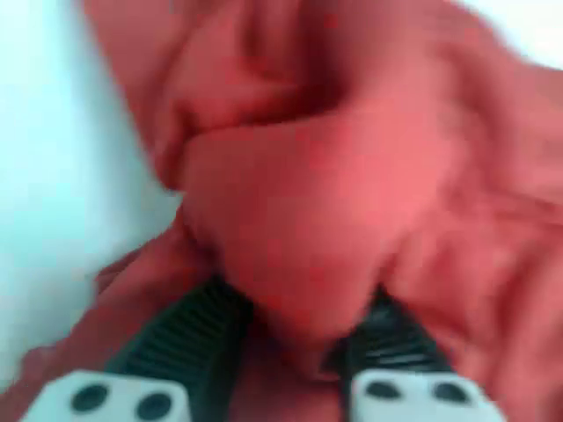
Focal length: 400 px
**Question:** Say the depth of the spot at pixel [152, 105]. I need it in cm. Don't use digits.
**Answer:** twelve centimetres

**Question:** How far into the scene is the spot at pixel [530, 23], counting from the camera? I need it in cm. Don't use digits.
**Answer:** twelve centimetres

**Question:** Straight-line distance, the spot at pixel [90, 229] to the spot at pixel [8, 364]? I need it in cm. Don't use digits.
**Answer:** six centimetres

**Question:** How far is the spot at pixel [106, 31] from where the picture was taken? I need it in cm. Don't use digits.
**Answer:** twelve centimetres

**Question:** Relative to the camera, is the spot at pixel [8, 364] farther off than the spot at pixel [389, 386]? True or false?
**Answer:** true

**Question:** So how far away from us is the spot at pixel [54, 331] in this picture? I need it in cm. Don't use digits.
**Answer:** fourteen centimetres

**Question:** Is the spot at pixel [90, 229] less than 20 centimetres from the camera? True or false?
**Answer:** true

